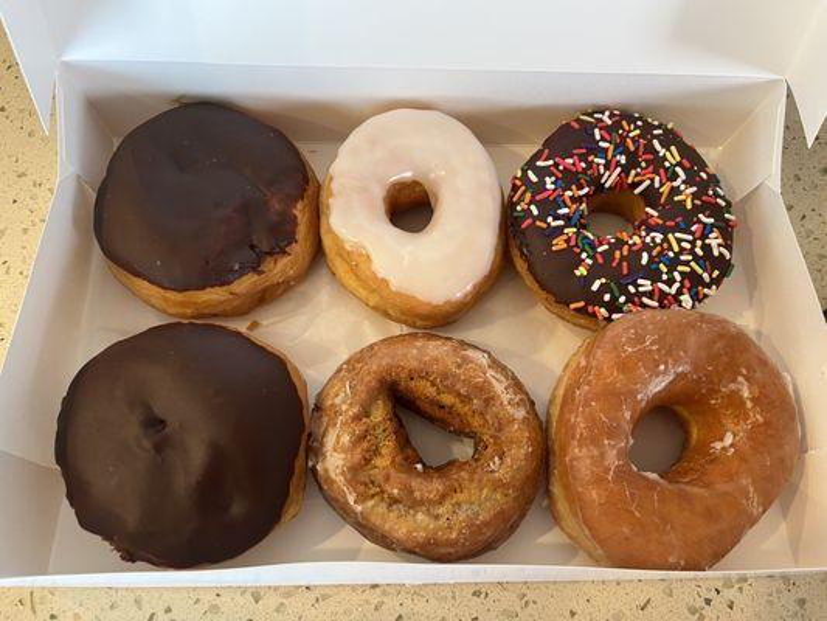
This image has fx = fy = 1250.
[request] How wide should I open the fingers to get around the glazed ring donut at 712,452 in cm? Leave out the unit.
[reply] 9.9
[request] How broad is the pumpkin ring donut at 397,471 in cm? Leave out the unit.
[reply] 8.6
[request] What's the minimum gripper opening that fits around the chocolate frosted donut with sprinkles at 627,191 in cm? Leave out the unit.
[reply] 8.9
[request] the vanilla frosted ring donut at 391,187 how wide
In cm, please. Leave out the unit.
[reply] 8.5
